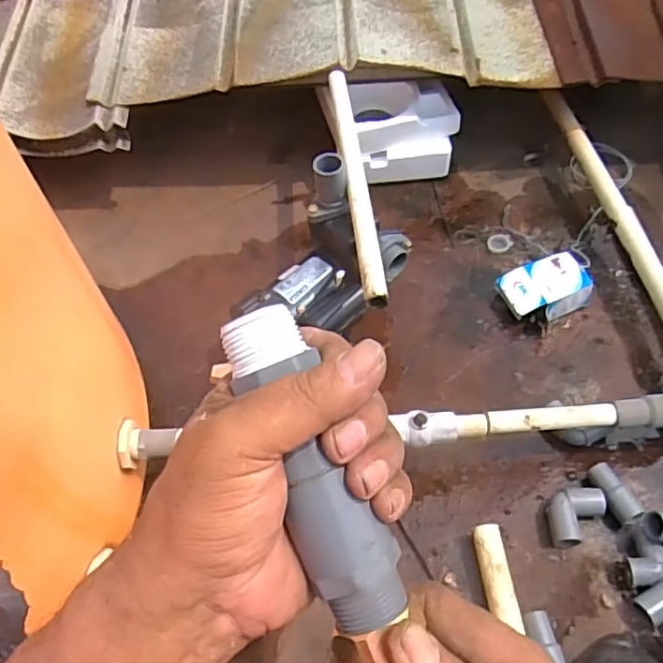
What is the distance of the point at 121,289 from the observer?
1.01 metres

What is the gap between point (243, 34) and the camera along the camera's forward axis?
1044 mm

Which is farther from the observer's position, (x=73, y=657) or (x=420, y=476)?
(x=420, y=476)

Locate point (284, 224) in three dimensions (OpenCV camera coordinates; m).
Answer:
(-0.084, -0.190, 1.073)

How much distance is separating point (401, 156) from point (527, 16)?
33.2 centimetres

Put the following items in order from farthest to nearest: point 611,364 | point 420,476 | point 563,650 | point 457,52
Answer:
point 457,52 > point 611,364 > point 420,476 > point 563,650

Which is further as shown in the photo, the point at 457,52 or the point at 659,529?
the point at 457,52

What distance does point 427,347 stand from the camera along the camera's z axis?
2.932ft

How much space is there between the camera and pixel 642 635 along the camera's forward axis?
0.67 meters

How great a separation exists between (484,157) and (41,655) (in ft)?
3.79

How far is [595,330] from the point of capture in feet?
2.97

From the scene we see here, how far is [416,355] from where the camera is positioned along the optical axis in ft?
2.91

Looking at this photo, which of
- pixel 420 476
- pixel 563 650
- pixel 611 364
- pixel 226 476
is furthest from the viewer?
pixel 611 364

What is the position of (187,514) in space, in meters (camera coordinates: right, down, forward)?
(-0.052, 0.066, 0.217)

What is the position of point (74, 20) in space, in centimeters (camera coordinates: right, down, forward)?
(-48.0, -58.1, 112.7)

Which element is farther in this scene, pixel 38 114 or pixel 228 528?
pixel 38 114

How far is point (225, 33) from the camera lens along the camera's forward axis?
1.06 meters

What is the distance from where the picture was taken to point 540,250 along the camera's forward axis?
0.98 m

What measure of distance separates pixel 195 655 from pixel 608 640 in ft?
1.97

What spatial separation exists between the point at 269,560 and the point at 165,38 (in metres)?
1.08

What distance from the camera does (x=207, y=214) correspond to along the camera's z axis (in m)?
1.08

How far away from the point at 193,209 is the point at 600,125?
0.88 meters

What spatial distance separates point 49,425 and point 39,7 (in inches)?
38.60
